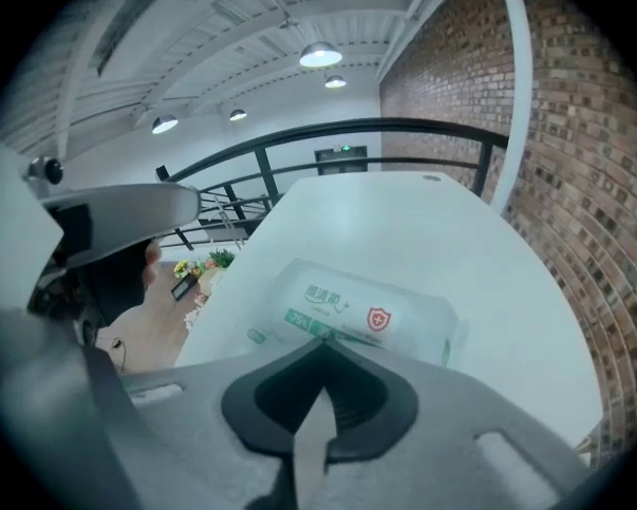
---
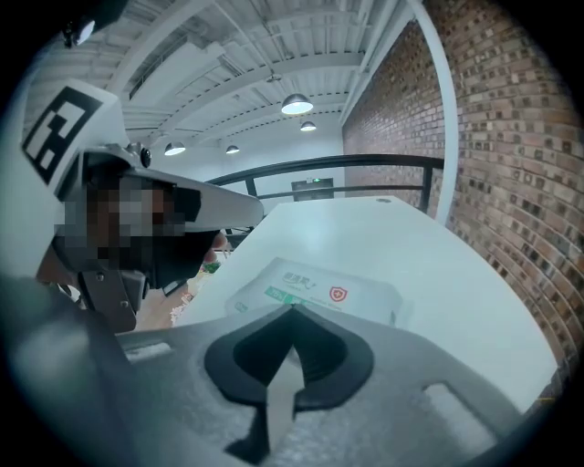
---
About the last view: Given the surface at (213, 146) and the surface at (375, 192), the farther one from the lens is the surface at (213, 146).
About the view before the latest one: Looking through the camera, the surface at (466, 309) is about 14.3 cm away.
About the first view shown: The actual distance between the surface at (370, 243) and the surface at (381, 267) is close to 5.8 cm.
